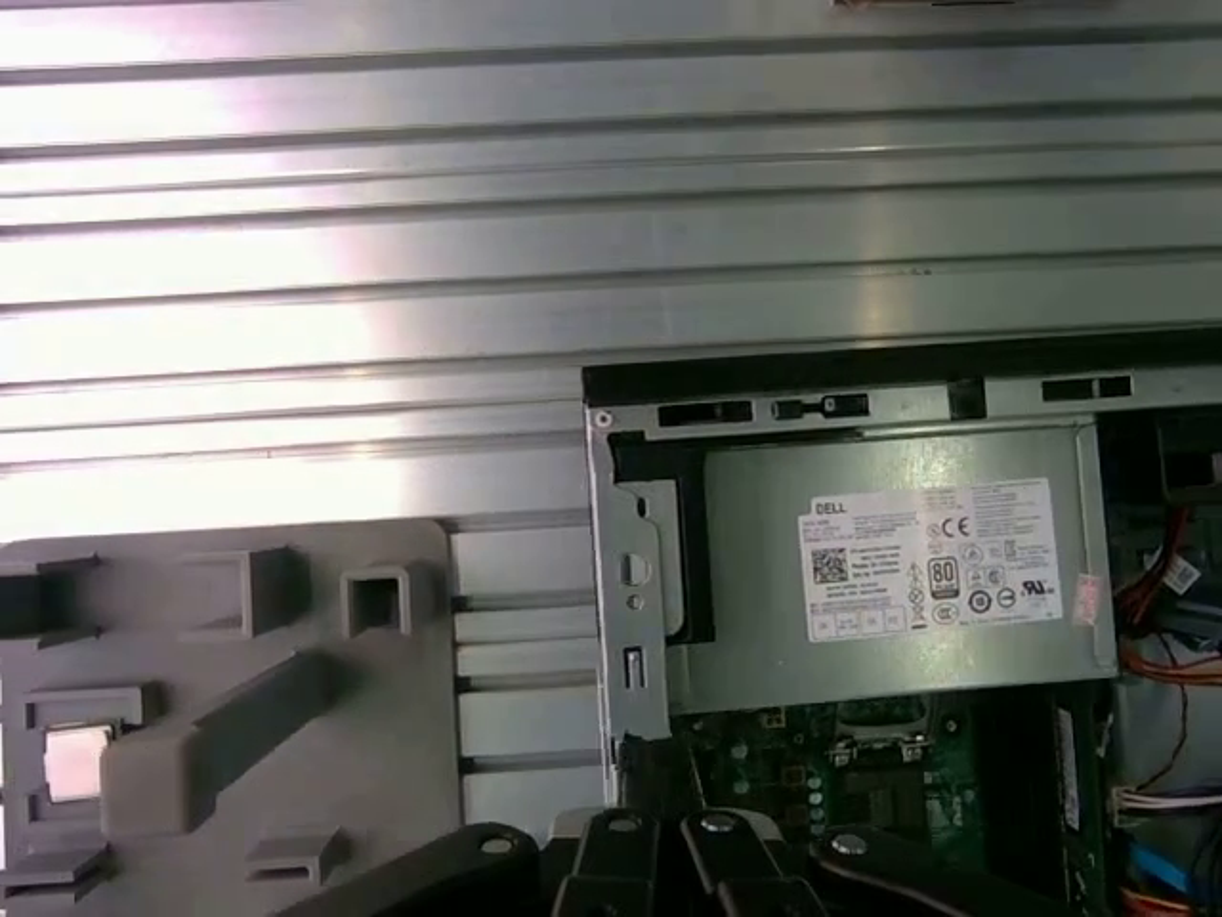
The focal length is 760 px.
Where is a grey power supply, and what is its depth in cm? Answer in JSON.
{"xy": [900, 575], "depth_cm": 22.2}
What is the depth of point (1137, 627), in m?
0.326
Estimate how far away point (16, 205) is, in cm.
37.8
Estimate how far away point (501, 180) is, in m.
0.383
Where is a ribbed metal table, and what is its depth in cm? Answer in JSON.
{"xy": [384, 228], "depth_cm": 38.1}
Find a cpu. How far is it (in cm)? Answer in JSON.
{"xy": [71, 763], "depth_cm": 34.7}
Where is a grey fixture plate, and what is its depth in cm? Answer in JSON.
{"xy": [392, 747], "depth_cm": 36.5}
